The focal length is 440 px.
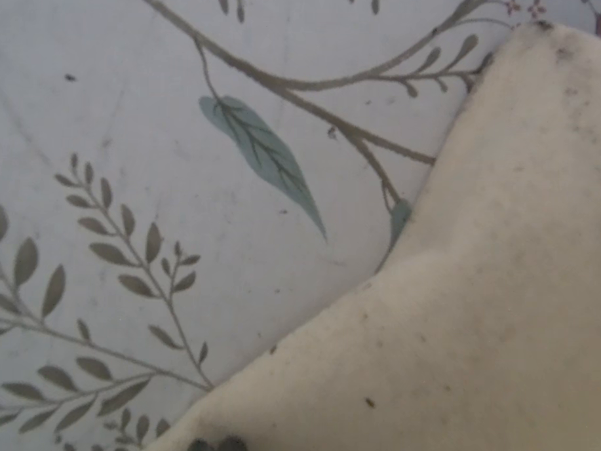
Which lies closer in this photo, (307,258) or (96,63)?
(96,63)

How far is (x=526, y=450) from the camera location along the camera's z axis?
0.401 ft

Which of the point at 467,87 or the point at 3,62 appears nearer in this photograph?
the point at 3,62

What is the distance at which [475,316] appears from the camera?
114 millimetres

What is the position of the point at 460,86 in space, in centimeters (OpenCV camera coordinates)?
(3.4, -2.9, 10.4)

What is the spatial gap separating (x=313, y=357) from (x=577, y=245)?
69 mm

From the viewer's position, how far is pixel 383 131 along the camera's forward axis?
9.9cm

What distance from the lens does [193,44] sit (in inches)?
3.06

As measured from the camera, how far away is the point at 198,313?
9.0 cm

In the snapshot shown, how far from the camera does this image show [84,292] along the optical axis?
7.9 centimetres

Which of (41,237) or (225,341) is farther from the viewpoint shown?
(225,341)

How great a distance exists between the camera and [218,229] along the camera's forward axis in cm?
8.8

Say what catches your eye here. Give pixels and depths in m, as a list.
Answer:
- cream fabric [579, 335]: 0.122 m

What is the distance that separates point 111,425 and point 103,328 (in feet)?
0.068

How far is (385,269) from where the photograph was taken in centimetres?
10.8

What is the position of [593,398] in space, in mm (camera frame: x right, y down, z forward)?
(71, 41, 126)

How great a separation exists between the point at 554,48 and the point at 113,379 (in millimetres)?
117
